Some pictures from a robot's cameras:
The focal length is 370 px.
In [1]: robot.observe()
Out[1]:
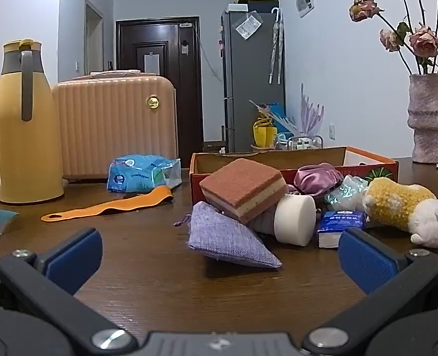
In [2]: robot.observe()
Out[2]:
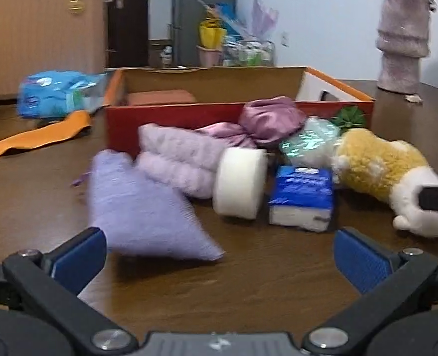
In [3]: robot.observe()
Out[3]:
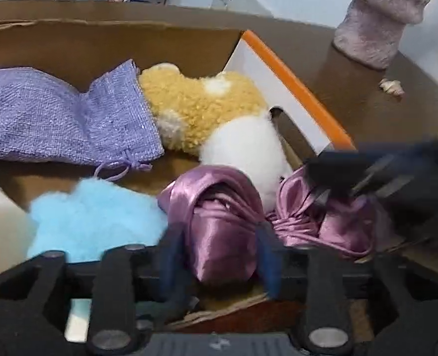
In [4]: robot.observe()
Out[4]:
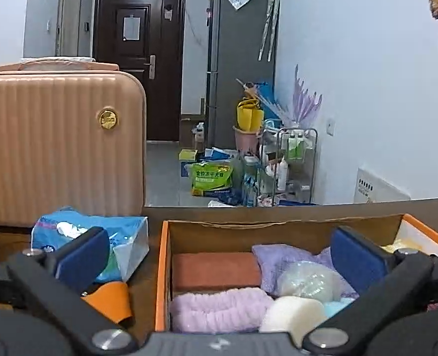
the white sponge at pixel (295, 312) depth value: 0.29 metres
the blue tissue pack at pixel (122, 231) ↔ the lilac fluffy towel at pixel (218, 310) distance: 0.16 metres
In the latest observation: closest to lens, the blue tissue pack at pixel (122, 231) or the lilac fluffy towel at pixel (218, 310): the lilac fluffy towel
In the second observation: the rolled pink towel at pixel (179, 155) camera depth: 0.34 metres
